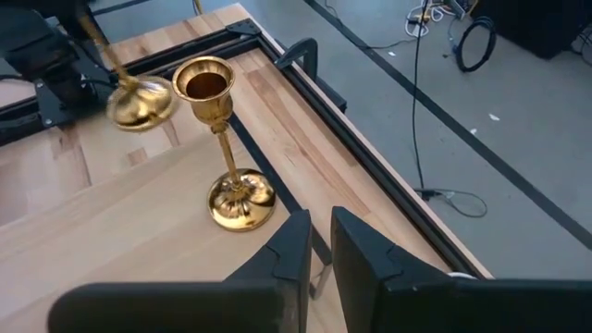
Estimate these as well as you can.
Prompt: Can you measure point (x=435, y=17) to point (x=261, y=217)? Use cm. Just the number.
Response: 242.8

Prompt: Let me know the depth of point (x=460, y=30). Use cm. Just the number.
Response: 204.5

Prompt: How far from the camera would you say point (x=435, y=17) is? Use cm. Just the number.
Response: 214.6

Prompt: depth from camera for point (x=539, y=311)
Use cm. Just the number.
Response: 3.5

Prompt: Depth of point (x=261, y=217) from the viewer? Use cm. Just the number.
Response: 27.9

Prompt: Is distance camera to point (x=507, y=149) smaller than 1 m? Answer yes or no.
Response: no

